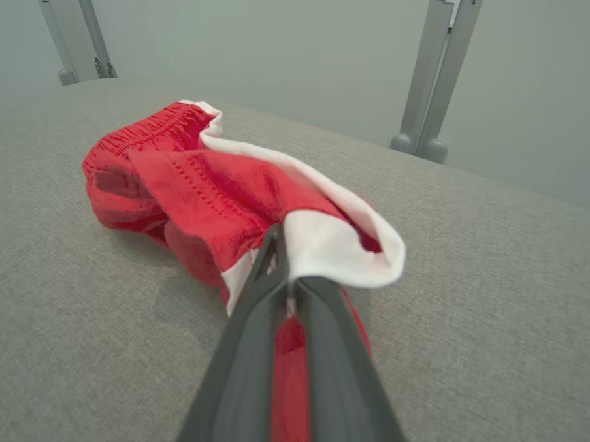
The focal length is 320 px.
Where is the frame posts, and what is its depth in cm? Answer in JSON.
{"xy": [436, 70], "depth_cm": 55.5}
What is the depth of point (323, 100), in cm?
70.1
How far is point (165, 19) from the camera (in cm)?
82.3
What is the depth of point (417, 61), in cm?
55.8
